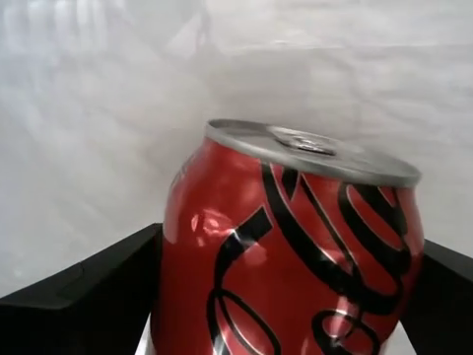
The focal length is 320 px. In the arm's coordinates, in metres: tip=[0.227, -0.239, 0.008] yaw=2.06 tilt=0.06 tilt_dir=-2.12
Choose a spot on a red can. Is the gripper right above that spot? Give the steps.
Red can: at (289, 251)
Going straight down, the gripper lands at: (267, 236)
Gap right in the image ≈ 0.003 m
Gap up in the image ≈ 0.013 m, ignoring height (the point only appears below the landing spot because of the viewpoint)
Image right, in the arm's axes = (cos(yaw), sin(yaw)) = (cos(2.06), sin(2.06)) = (-0.470, 0.883)
Image up, in the arm's axes = (-sin(yaw), cos(yaw)) = (-0.883, -0.470)
Move = gap right · image right + gap up · image up = 0.003 · (-0.470, 0.883) + 0.013 · (-0.883, -0.470) = (-0.013, -0.003) m
Goal = tip + move = (0.227, -0.239) + (-0.013, -0.003) = (0.214, -0.242) m
Length of the move = √((-0.013)² + (-0.003)²) = 0.013 m
Lined up (within 0.02 m)? 0.013 < 0.02, so yes
